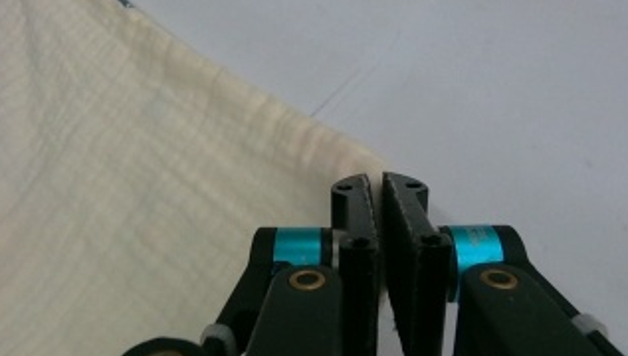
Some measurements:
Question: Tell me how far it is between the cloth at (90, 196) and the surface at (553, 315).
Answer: 16.7 centimeters

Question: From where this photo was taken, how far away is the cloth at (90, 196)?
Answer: 17.2 centimeters

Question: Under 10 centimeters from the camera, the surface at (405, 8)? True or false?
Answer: false

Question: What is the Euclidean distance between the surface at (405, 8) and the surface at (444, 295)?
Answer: 14.6 centimeters

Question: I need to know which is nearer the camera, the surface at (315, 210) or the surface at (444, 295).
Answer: the surface at (444, 295)

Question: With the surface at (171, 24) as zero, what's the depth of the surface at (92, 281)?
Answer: -6.1 centimeters

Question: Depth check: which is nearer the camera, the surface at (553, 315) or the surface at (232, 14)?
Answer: the surface at (553, 315)

